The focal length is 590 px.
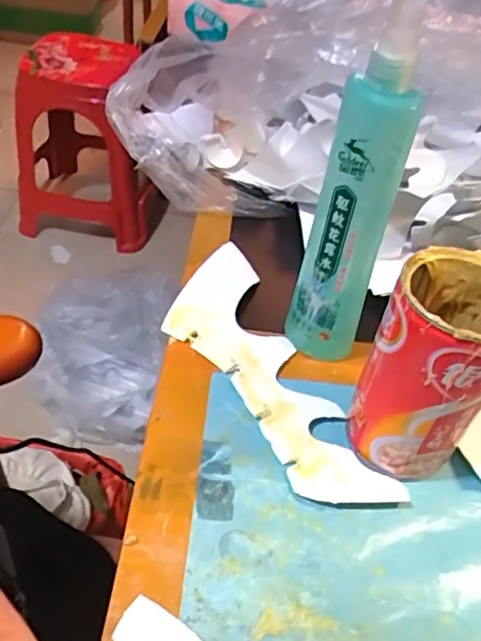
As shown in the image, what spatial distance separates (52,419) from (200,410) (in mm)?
942

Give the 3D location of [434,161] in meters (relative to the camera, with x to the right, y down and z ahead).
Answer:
(0.144, -0.118, 0.433)

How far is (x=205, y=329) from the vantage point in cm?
39.4

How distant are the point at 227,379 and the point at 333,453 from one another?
82 millimetres

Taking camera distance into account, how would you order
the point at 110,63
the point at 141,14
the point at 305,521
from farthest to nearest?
the point at 141,14 > the point at 110,63 > the point at 305,521

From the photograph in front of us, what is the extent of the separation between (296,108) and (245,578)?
1.338 feet

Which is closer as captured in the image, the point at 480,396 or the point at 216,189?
the point at 480,396

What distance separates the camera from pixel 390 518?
1.038ft

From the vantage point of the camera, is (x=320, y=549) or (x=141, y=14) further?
(x=141, y=14)

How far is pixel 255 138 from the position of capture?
52.5cm

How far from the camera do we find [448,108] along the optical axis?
0.407 m

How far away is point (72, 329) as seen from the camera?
118.1cm

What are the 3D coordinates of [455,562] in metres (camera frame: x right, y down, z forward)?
(0.111, 0.125, 0.296)

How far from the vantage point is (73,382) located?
120.1 centimetres

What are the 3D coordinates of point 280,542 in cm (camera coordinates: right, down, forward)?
(2.1, 11.5, 30.2)

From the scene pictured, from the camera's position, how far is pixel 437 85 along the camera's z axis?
376 mm

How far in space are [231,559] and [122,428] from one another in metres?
0.917

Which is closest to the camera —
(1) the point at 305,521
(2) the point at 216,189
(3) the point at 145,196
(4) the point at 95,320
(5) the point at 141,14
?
(1) the point at 305,521

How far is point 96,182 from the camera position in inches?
67.57

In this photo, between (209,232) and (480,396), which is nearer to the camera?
(480,396)

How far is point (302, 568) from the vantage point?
11.52 inches

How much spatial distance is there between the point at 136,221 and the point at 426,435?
1.279 meters

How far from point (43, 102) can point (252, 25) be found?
0.908 m
